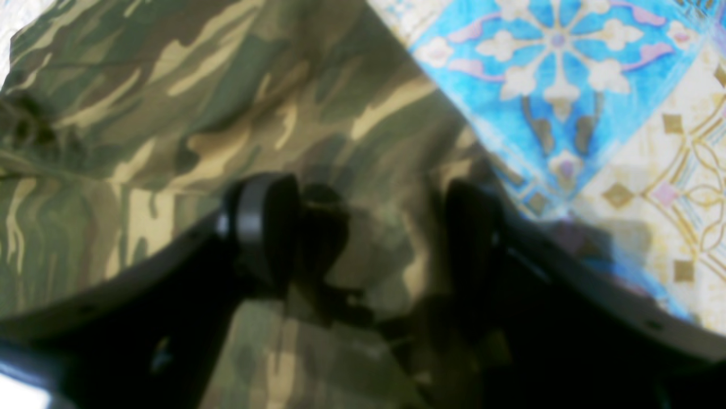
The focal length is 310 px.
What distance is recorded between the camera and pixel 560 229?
0.118 meters

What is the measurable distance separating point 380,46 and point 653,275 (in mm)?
135

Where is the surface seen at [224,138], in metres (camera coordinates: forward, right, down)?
(0.124, -0.055, -0.026)

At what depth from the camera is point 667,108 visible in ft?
0.376

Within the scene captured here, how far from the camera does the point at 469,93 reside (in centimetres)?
12.8

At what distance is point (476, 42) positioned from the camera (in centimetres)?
12.9

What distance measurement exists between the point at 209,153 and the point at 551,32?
146 mm

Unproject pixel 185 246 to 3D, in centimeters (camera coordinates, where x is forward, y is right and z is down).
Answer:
(7.3, -4.2, 1.0)

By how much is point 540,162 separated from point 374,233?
7.2 cm

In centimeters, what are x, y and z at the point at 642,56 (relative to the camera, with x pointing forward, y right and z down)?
(11.8, 10.7, -5.7)

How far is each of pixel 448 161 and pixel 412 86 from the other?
3.6 centimetres

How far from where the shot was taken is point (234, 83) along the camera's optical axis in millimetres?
125

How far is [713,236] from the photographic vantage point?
0.361 ft

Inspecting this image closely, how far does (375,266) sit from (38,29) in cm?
23.3

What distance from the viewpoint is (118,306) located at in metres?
0.054

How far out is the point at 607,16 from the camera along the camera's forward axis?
12.1 centimetres

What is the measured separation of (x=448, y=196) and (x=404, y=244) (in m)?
0.022

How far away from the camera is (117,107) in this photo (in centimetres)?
13.6
